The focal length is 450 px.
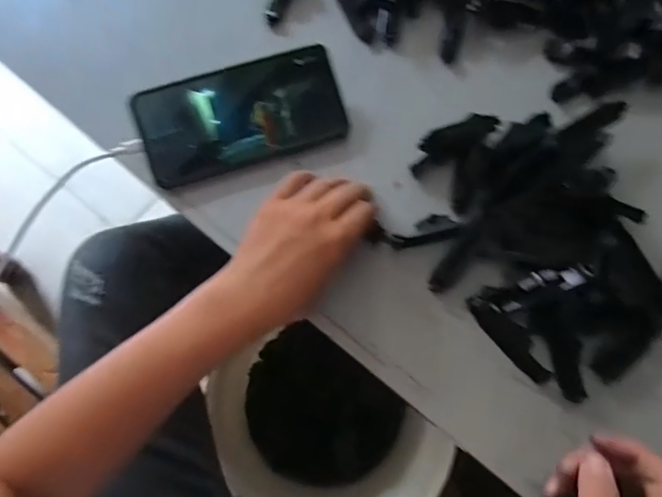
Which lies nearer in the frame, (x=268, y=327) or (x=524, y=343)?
(x=268, y=327)

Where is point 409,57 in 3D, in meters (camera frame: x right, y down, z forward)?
(0.073, -0.179, 0.419)

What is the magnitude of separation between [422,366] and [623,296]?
16.2cm

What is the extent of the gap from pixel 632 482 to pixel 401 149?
0.931 ft

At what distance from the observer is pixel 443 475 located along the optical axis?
518 mm

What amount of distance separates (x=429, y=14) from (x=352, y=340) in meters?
0.313

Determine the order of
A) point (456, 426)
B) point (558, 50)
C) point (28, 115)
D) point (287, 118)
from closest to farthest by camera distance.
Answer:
point (456, 426), point (287, 118), point (558, 50), point (28, 115)

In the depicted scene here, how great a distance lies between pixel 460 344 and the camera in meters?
0.356

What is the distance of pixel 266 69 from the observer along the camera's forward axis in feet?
1.244

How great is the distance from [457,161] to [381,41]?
5.59 inches

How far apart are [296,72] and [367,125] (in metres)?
0.076

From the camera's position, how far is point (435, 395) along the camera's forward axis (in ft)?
1.146

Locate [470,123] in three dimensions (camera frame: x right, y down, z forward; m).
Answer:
(0.118, -0.106, 0.382)

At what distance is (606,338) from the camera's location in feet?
1.137

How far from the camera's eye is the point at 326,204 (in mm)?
327

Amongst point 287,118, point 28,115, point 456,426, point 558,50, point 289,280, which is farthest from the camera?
point 28,115

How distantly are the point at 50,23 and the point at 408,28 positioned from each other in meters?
0.331

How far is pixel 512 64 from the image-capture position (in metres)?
0.426

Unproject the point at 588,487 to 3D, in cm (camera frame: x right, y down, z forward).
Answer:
(14.9, 13.8, 26.5)

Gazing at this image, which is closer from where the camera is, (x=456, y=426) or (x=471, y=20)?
(x=456, y=426)

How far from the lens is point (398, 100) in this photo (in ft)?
1.331

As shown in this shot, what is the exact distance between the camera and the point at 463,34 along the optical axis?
42.8 cm

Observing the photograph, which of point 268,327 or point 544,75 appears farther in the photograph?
point 544,75
